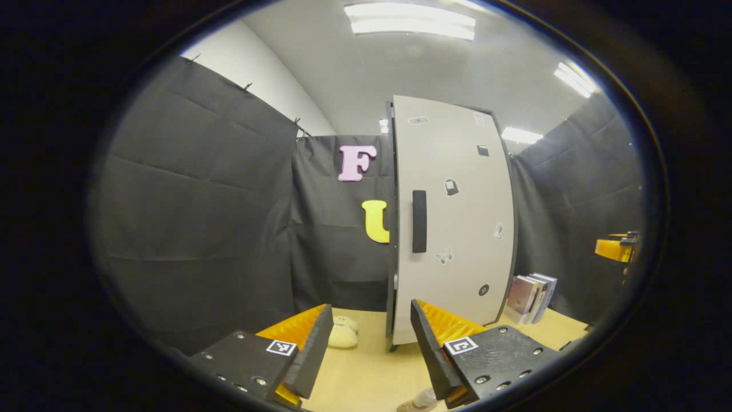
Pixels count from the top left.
As seen in the photo, which lies farther from the camera: the spot at pixel x=354, y=276 or the spot at pixel x=217, y=192?
a) the spot at pixel x=354, y=276
b) the spot at pixel x=217, y=192
-> a
Need depth of the spot at pixel x=341, y=197 from the camera.
a) 1.079 metres
b) 0.284 metres
c) 2.102 metres
d) 0.554 metres
-> a
Please report the distance between the lens and the spot at pixel x=313, y=279.
a) 2.138 metres
b) 0.992 metres
-> b
Tell me the distance from the viewpoint to the spot at pixel x=330, y=281.
a) 0.663 metres
b) 1.501 metres
c) 2.257 metres
d) 0.998 metres
-> d
how far away is the spot at pixel x=330, y=281 from the spot at pixel x=354, y=276
a) 0.088 metres
b) 0.053 metres
c) 0.146 metres
-> c
Depth of the spot at pixel x=309, y=229 from the viewer?
a) 0.671 metres
b) 1.025 metres
-> b
